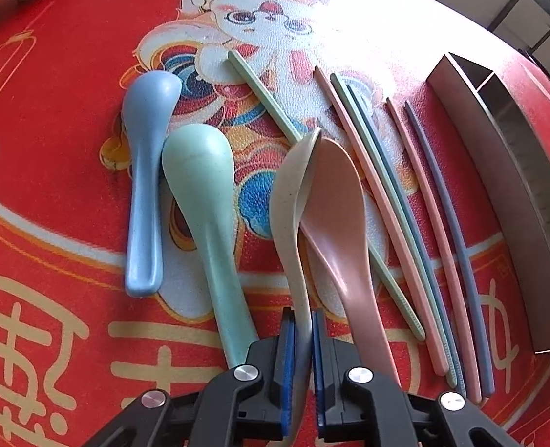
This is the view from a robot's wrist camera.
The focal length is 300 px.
which one closer to camera, pixel x=54, y=225 or pixel x=434, y=257? Answer: pixel x=54, y=225
distance camera pixel x=211, y=283 Answer: 128mm
In terms of depth, which comes first from the camera: pixel x=58, y=230 or pixel x=345, y=360? Answer: pixel x=345, y=360
Camera distance of pixel x=334, y=103? Answer: 193mm
How far is pixel x=437, y=139 from me, looking through this camera? Answer: 209mm
Find the distance between pixel x=211, y=283 and pixel x=345, y=360. Answer: 67mm
